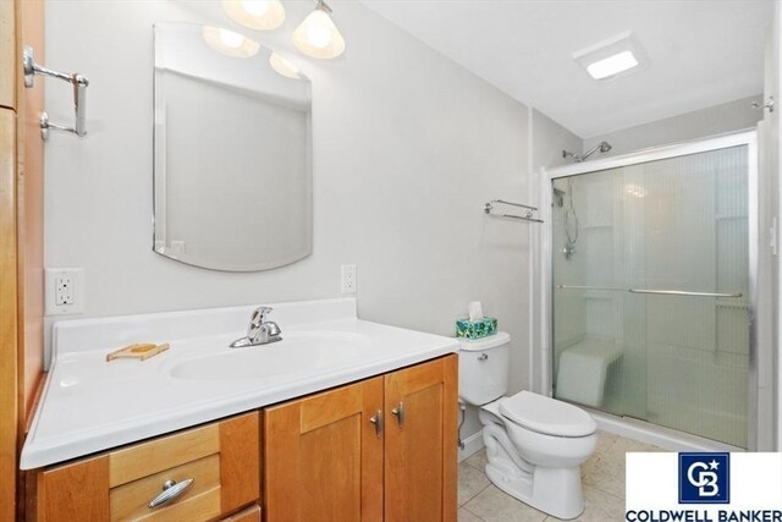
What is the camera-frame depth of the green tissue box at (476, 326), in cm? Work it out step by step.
Edges: (455, 329), (497, 326)
True size across the line of sight ~ 21.9 cm
Size in pixels = sqrt((497 - 455)**2 + (329 - 326)**2) = 42 px
Focal length ~ 360 px
Distance = focal length * true size / size in pixels = 360 * 21.9 / 42 = 187.7 cm
